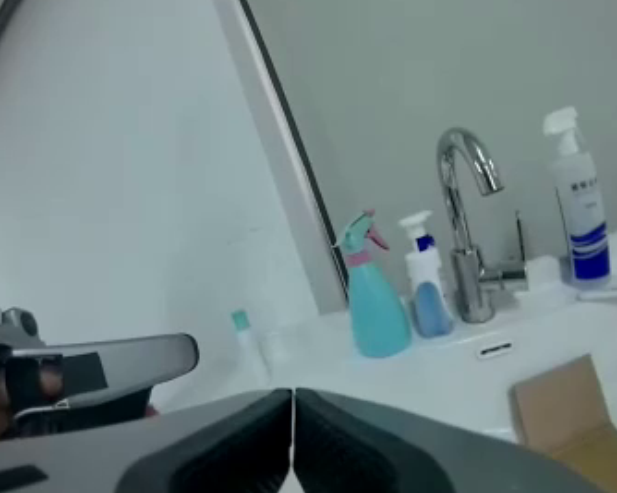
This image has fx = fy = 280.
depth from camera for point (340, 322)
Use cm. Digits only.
48.2
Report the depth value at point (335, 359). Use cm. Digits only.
41.8
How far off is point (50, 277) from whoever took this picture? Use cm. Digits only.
81.7
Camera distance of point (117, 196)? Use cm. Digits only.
63.3
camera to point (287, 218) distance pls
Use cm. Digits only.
50.6
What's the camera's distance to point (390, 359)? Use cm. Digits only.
36.4
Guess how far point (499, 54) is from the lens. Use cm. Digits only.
48.8
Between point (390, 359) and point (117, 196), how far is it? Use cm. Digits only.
73.1
